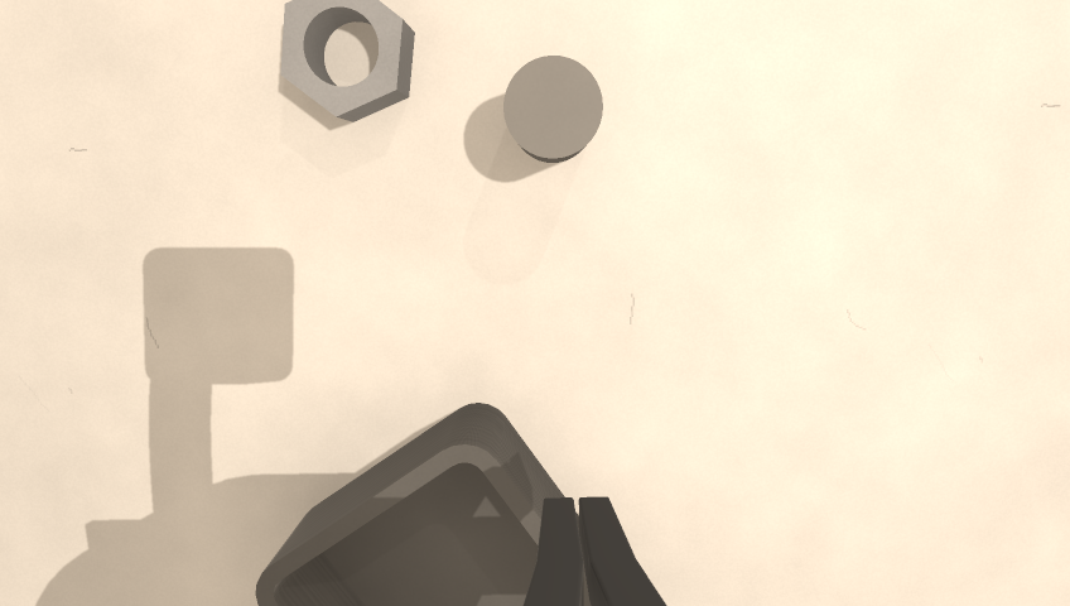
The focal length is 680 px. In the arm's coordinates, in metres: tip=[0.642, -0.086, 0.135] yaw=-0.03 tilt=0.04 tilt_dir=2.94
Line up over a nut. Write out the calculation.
Nut: at (313, 38)
Spot straight below the gripper: (568, 409)
Error right in the image ~ -0.070 m
Error up in the image ~ 0.113 m
Image right, in the arm's axes = (cos(yaw), sin(yaw)) = (cos(-0.03), sin(-0.03)) = (1.000, -0.030)
Image up, in the arm's axes = (-sin(yaw), cos(yaw)) = (0.030, 1.000)
Move = error right * image right + error up * image up = -0.070 * (1.000, -0.030) + 0.113 * (0.030, 1.000) = (-0.067, 0.115) m
New position = tip + move = (0.642, -0.086) + (-0.067, 0.115) = (0.575, 0.029) m
Length of the move = sqrt((-0.067)**2 + 0.115**2) = 0.133 m
Lined up to begin with (within 0.02 m)? 0.133 >= 0.02, so no
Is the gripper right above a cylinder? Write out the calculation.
Cylinder: at (553, 107)
Spot straight below the gripper: (568, 409)
Error right in the image ~ -0.004 m
Error up in the image ~ 0.090 m
Image right, in the arm's axes = (cos(yaw), sin(yaw)) = (cos(-0.03), sin(-0.03)) = (1.000, -0.030)
Image up, in the arm's axes = (-sin(yaw), cos(yaw)) = (0.030, 1.000)
Move = error right * image right + error up * image up = -0.004 * (1.000, -0.030) + 0.090 * (0.030, 1.000) = (-0.001, 0.090) m
New position = tip + move = (0.642, -0.086) + (-0.001, 0.090) = (0.641, 0.004) m
Length of the move = sqrt((-0.001)**2 + 0.090**2) = 0.090 m
Lined up (within 0.02 m)? 0.090 >= 0.02, so no
